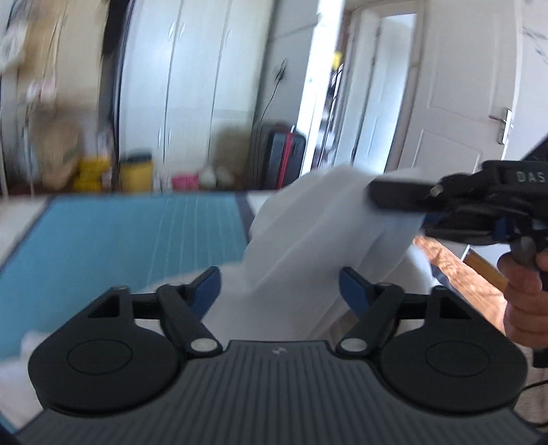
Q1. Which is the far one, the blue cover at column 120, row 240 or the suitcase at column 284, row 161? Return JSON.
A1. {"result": "suitcase"}

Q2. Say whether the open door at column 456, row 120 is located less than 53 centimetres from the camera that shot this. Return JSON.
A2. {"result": false}

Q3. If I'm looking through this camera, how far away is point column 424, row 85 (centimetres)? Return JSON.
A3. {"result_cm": 154.2}

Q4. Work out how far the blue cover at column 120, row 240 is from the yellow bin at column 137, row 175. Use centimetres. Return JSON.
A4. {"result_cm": 124.3}

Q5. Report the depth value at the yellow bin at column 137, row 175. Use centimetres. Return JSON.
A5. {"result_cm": 139.1}

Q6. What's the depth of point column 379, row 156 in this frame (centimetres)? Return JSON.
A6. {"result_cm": 282.7}

